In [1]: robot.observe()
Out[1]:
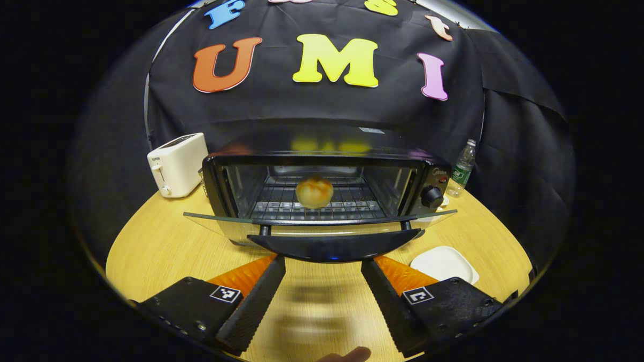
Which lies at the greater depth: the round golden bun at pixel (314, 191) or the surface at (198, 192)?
surface at (198, 192)
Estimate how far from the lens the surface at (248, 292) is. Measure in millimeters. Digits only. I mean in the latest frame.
73
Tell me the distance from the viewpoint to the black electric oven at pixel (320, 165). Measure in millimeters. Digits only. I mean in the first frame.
172
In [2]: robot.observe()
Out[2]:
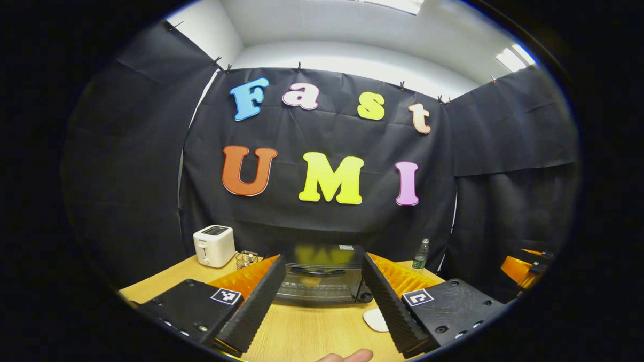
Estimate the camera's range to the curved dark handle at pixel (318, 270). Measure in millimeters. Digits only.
353
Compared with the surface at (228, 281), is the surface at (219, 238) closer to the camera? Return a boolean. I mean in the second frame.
false
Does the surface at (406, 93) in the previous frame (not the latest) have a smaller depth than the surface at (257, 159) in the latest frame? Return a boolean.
true
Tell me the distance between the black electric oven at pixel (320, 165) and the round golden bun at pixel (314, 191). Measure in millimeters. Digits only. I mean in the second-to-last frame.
101
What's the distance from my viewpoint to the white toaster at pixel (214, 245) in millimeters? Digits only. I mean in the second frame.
470
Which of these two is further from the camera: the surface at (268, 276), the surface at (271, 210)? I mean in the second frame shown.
surface at (271, 210)
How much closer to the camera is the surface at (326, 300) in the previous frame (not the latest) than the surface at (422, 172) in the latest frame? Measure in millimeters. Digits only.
703
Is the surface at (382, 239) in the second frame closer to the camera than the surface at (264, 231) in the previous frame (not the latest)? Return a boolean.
false
